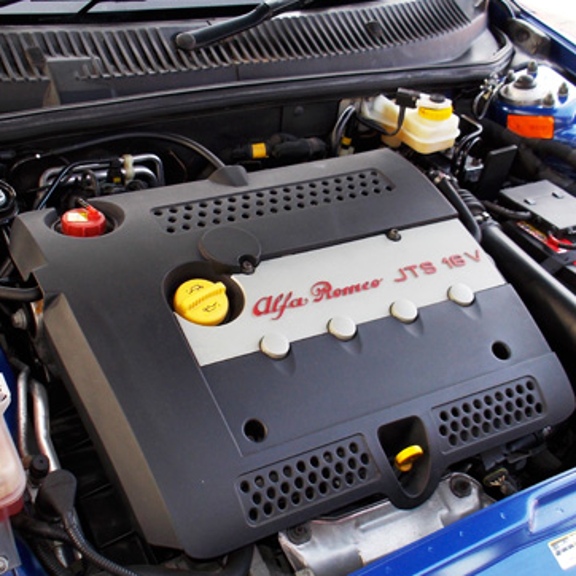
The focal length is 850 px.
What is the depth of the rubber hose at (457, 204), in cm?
139.6
